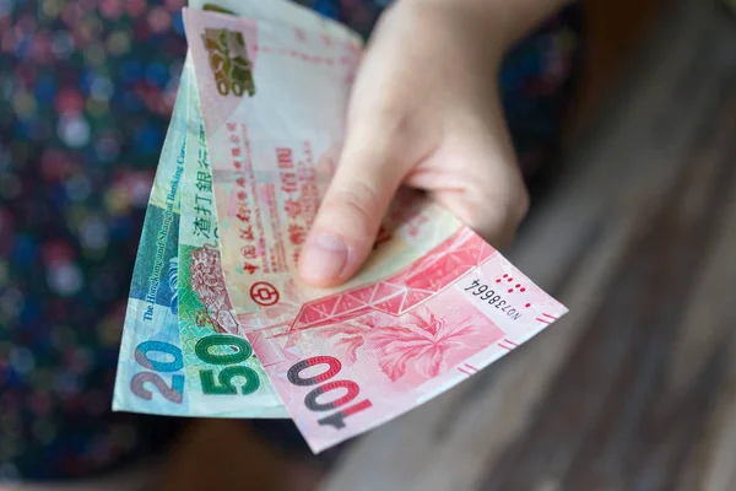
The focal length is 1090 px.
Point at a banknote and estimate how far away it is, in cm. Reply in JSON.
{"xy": [272, 214], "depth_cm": 31.0}
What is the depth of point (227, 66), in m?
0.32
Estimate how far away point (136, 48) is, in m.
0.36
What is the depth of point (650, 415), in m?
0.37
